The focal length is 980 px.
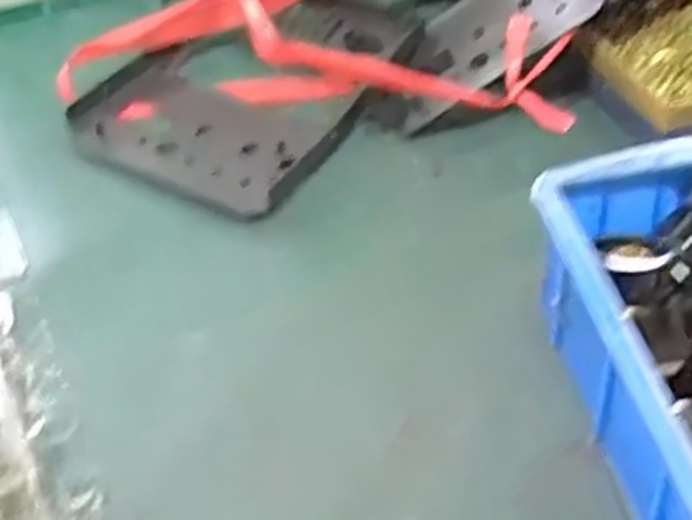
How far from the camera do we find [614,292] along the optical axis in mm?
384

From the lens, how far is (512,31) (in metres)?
0.57

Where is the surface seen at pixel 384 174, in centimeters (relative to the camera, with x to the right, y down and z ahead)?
(2.3, -5.0, 57.4)

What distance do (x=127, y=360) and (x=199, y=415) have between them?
51mm

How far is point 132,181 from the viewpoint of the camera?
56.4 cm

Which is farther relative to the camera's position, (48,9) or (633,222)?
(48,9)

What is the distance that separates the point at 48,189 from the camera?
56.2 centimetres

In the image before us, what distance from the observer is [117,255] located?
1.722ft

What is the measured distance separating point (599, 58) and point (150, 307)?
30.6 cm

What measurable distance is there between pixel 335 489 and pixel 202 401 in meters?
0.08

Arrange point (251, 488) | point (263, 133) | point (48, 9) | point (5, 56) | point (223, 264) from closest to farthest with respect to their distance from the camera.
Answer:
point (251, 488) < point (223, 264) < point (263, 133) < point (5, 56) < point (48, 9)

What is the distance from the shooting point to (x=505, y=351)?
0.47 metres

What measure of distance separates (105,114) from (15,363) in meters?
0.19

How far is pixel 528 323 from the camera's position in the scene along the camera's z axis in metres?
0.48

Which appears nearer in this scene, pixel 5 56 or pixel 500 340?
pixel 500 340

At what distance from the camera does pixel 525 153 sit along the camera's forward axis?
576 mm

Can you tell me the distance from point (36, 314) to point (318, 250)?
0.484 ft

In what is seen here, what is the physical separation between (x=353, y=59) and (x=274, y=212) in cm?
10.4

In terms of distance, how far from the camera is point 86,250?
1.727ft

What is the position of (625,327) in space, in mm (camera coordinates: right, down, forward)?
(106, 26, 370)

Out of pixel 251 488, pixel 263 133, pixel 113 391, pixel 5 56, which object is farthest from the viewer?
pixel 5 56

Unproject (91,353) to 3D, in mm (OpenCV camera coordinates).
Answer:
(-123, 45, 483)

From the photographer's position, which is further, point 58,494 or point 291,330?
point 291,330
